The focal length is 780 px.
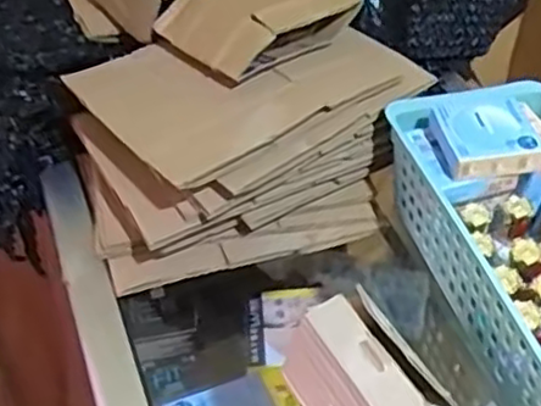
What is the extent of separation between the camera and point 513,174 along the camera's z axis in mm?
517

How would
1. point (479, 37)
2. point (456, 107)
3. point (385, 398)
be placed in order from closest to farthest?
point (385, 398) < point (456, 107) < point (479, 37)

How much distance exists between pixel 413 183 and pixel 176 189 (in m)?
0.16

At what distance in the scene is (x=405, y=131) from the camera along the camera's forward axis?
563 mm

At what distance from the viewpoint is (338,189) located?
1.929ft

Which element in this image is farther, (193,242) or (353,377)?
(193,242)

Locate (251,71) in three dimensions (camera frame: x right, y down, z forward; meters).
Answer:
(-0.013, -0.096, 0.576)

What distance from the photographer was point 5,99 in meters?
0.64

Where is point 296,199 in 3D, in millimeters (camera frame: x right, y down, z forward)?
(20, -3, 574)

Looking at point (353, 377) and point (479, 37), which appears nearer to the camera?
point (353, 377)

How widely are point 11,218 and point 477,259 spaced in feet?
1.35

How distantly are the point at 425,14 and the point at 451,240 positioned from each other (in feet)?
0.89

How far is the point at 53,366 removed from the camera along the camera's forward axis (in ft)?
3.65

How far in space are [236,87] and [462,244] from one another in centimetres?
20.2

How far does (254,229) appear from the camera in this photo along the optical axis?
1.888 ft

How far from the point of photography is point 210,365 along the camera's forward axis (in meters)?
0.75

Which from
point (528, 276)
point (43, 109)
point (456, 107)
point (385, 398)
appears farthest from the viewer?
point (43, 109)

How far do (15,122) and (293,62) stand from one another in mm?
222

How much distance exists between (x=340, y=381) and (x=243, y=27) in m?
0.27

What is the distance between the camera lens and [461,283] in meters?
0.50

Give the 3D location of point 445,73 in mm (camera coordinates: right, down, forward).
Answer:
(168, -124, 734)

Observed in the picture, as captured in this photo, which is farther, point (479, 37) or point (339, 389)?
point (479, 37)

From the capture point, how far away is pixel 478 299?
0.48 m
